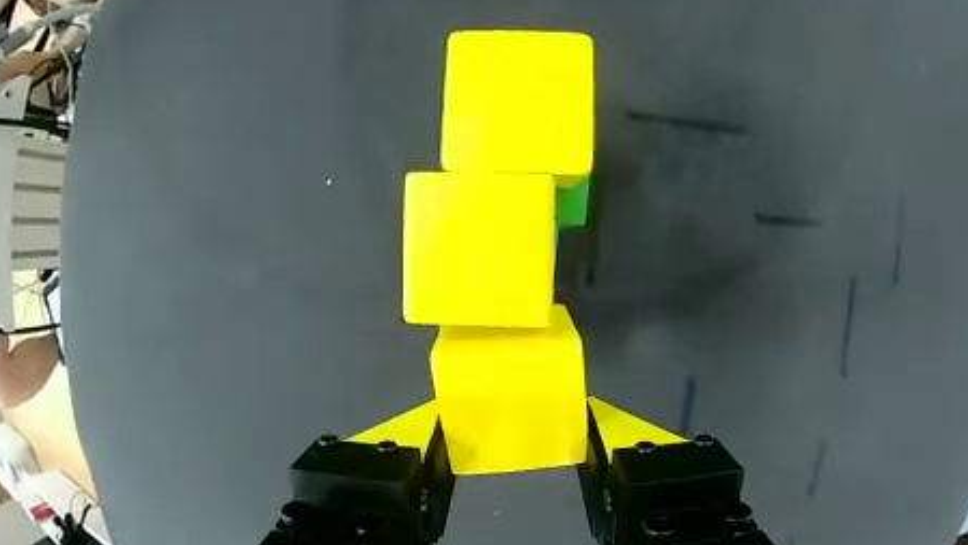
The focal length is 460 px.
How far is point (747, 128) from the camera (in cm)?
17.7
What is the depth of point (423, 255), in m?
0.088
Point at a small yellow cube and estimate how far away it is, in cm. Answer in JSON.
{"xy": [479, 231], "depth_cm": 8.8}
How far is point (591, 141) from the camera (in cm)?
8.9
